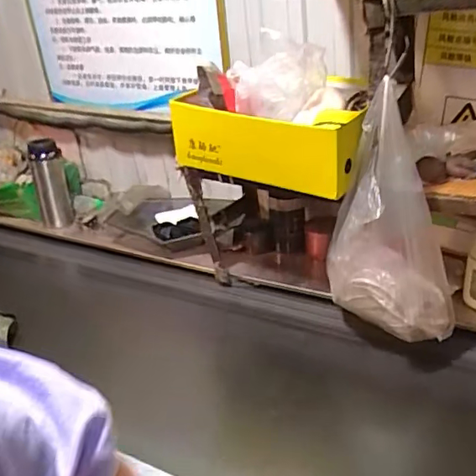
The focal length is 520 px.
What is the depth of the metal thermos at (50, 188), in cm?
134.9
